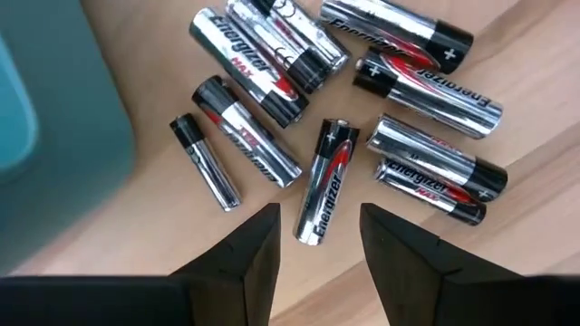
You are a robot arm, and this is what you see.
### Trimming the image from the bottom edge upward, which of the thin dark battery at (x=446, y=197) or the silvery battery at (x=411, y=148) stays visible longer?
The silvery battery.

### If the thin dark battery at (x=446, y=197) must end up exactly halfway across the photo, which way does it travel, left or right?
Left.

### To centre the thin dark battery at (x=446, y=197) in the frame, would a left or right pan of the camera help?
Right.

